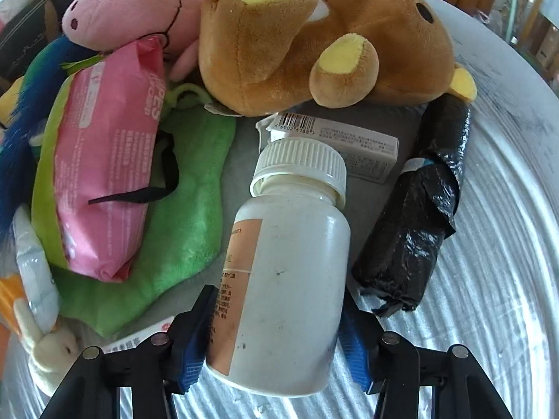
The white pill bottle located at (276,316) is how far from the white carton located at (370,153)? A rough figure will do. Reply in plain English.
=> roughly 0.09 metres
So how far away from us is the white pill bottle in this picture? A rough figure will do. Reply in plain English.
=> Looks like 0.08 metres.
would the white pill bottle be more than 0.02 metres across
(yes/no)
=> yes
